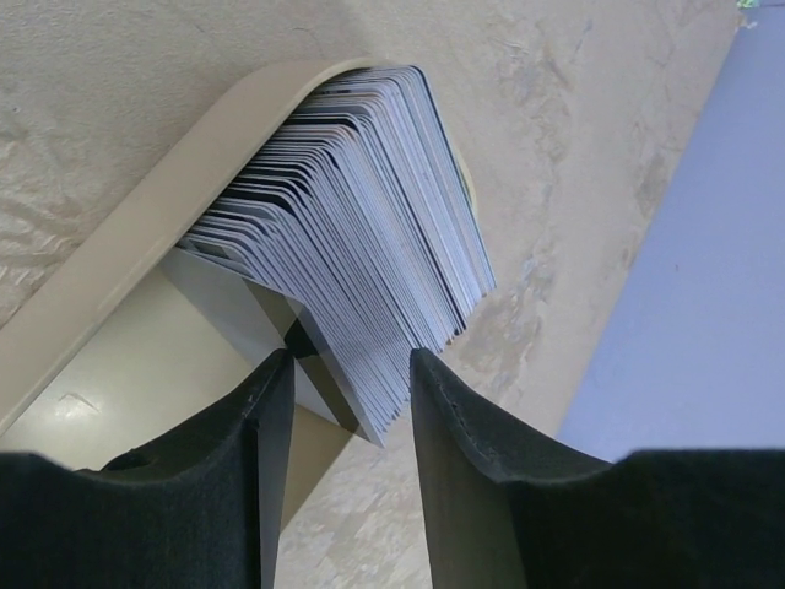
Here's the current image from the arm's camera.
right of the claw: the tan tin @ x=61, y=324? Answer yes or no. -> No
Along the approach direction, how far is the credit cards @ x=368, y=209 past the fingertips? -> Around 2.3 cm to go.
